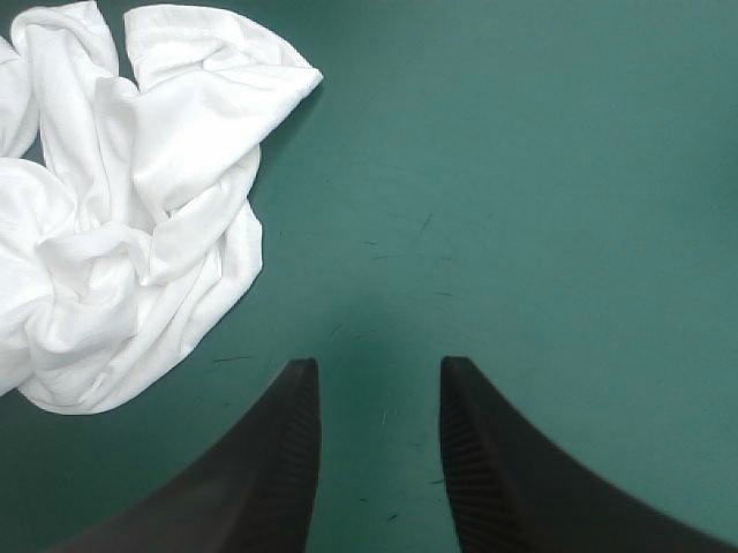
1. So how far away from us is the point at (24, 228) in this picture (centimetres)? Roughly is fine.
Close to 30 centimetres.
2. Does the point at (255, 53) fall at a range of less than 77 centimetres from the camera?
Yes
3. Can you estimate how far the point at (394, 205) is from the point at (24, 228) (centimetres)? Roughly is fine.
approx 20 centimetres
